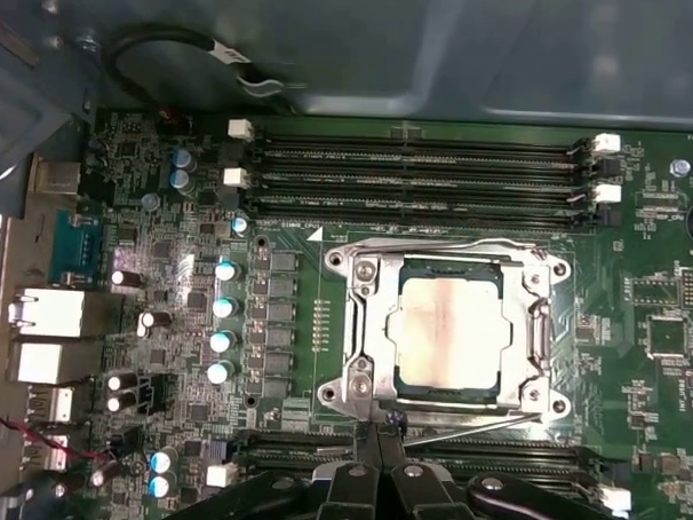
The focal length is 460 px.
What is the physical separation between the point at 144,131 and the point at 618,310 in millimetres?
221

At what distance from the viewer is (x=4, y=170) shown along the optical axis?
0.15 metres

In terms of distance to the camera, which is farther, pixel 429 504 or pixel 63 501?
pixel 63 501

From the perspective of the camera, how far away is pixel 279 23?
145mm

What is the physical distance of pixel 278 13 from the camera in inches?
5.50

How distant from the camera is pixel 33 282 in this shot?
0.571 ft

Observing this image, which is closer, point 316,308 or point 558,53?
point 558,53

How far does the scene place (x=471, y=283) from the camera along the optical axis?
18.3 cm

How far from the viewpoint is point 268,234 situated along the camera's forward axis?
196 millimetres

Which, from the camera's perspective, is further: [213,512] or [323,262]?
[323,262]

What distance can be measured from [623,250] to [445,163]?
85mm

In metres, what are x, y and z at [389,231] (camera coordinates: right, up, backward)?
(0.018, 0.012, -0.194)

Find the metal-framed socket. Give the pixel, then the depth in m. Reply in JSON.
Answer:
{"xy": [360, 325], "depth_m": 0.186}

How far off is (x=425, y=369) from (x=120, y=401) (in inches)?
4.80

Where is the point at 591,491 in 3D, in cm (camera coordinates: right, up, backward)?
(9.4, -8.8, -17.0)

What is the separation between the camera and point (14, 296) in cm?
16.4

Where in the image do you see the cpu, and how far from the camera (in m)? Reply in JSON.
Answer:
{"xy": [448, 333], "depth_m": 0.182}

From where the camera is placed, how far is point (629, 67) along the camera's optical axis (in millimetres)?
154

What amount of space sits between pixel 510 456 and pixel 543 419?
0.02 meters
